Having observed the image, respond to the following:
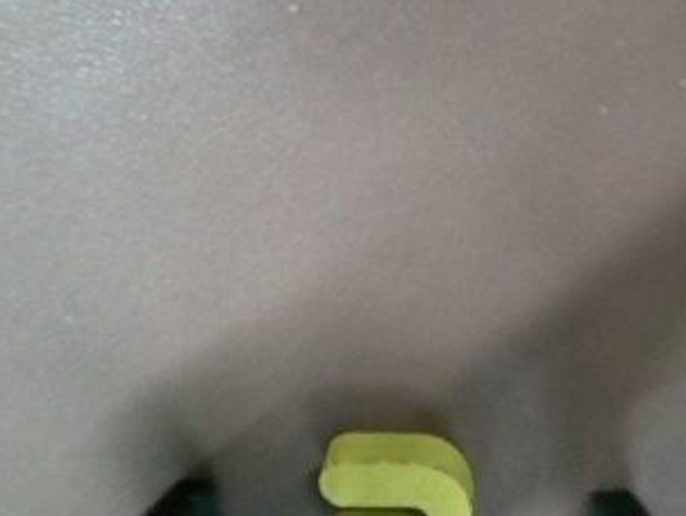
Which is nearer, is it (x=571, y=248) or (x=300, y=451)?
(x=571, y=248)

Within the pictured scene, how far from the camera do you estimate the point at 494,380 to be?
5.52 inches

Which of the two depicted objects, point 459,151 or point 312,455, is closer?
point 459,151

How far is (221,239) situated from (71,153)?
2.6 centimetres

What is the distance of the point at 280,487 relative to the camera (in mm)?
155

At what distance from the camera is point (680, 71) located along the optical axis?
11.7 centimetres

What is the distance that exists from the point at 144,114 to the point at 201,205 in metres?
0.016

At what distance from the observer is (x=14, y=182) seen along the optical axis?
0.466 ft

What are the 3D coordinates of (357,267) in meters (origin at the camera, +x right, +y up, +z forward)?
(0.003, -0.001, 0.137)

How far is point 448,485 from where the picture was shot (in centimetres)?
14.0

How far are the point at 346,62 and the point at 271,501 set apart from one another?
0.251 ft

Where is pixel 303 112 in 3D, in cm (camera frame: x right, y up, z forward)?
(-0.6, 2.1, 12.9)

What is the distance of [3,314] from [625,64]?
105 millimetres

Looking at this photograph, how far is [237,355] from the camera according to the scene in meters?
0.146

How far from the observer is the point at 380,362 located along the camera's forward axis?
14.3 cm

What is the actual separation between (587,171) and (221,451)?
77 millimetres

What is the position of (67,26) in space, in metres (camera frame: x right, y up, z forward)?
(-0.039, 0.034, 0.131)

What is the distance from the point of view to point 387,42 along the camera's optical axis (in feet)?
0.405

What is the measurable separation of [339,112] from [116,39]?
3.4 cm

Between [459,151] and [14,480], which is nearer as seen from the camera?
[459,151]

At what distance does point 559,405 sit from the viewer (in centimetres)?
14.0
